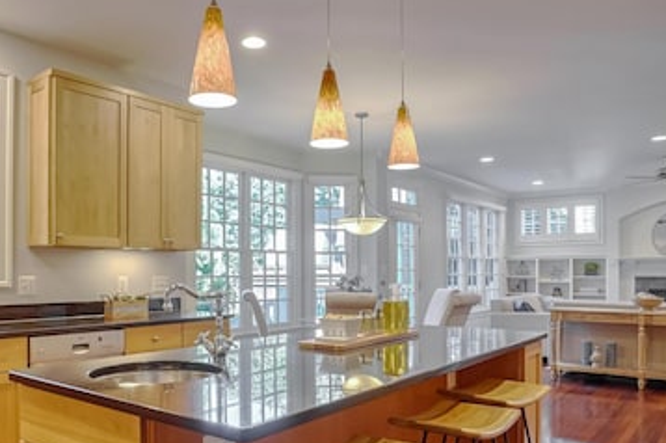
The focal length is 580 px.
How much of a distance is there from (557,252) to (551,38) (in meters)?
7.63

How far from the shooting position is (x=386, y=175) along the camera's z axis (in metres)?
7.04

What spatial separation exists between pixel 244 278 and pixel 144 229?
6.02 ft

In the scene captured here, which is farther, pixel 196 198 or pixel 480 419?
pixel 196 198

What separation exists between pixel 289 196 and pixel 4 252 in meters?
3.44

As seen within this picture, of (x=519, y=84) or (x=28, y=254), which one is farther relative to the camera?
(x=519, y=84)

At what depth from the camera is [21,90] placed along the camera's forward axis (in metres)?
3.58

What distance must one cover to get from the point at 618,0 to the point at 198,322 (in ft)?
10.3

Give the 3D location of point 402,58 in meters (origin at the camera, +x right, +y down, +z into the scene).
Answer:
(0.45, -1.08, 4.08)

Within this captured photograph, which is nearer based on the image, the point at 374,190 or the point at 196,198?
the point at 196,198

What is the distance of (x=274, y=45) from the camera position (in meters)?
3.80

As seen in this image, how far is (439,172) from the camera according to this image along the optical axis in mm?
8311

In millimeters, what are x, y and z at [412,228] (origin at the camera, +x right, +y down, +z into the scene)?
(1017, 108, 7833)

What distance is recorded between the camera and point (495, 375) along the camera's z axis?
2854 millimetres

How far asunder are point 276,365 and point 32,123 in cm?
262

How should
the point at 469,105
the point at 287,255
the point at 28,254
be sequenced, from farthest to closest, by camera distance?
the point at 287,255 → the point at 469,105 → the point at 28,254

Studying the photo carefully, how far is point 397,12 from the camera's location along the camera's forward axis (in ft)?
11.1

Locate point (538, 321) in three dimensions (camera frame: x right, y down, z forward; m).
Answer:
(2.35, 1.17, 6.91)

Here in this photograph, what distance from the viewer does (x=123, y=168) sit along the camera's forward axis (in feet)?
12.6

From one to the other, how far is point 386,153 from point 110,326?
424 centimetres

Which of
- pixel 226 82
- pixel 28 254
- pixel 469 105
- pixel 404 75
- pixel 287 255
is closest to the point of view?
pixel 226 82

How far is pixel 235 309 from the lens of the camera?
5.68 m

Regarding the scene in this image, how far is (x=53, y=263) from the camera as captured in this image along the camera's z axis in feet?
12.0
